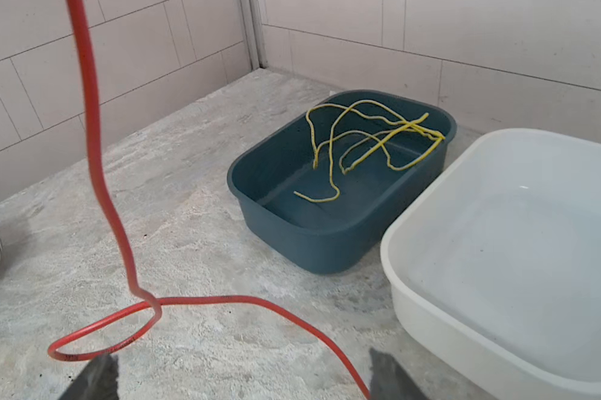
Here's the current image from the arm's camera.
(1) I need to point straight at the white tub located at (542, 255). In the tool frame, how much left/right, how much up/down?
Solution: right by 0.270 m / down by 0.155 m
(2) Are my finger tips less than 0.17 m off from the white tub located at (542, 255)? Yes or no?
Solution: no
